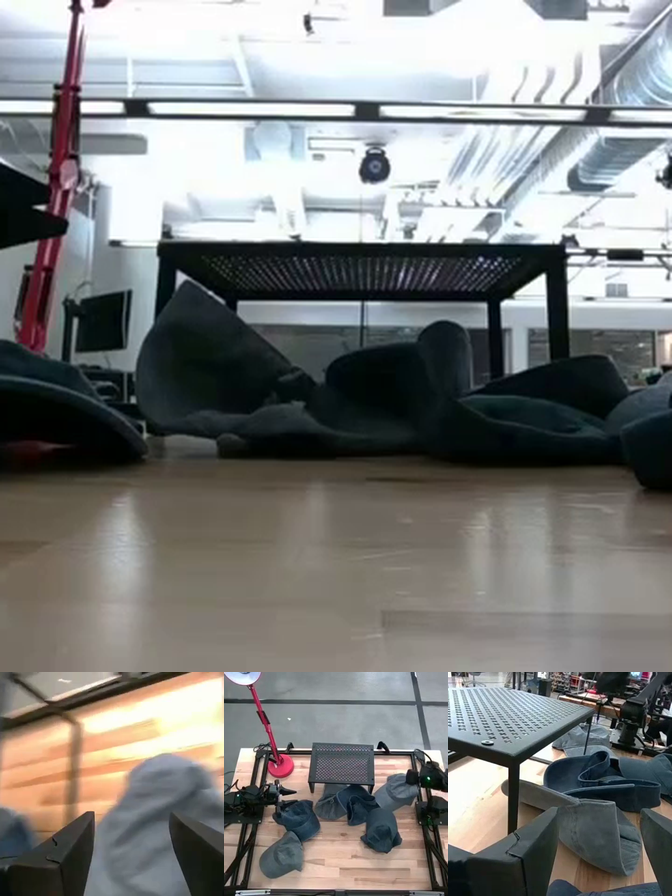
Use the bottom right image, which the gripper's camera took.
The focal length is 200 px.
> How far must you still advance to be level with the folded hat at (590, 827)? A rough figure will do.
12cm
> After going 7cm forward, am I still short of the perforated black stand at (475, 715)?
yes
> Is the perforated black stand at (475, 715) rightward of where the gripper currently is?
no
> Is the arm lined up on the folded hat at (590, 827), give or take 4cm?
no
